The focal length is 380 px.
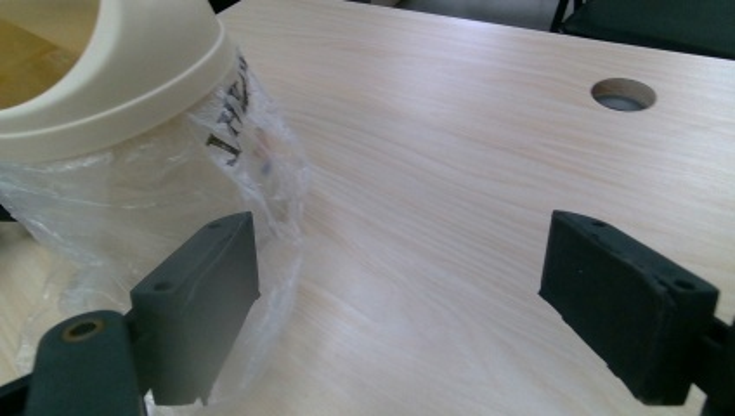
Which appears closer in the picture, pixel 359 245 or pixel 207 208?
pixel 207 208

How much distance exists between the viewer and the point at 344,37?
0.465 m

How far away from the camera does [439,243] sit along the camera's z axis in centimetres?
25.5

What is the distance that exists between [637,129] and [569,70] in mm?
96

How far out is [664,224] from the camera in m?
0.241

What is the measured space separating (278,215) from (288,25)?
15.37 inches

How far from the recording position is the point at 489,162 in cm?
29.7

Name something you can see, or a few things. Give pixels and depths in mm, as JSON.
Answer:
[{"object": "bin", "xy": [104, 78], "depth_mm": 154}]

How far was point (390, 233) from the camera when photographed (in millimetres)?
266

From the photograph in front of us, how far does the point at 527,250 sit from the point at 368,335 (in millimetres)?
115

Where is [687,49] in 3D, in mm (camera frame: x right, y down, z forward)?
(643, -317, 751)

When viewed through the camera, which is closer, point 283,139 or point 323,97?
point 283,139

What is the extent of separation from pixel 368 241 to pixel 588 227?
0.185 meters

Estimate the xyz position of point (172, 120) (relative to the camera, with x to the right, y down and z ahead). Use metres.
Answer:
(-0.091, -0.041, 0.176)

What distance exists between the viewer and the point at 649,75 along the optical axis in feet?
1.118

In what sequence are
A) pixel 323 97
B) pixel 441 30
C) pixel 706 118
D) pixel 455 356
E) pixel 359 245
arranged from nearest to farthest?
pixel 455 356 → pixel 359 245 → pixel 706 118 → pixel 323 97 → pixel 441 30

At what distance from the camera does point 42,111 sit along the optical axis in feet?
0.500

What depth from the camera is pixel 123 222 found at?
0.628ft
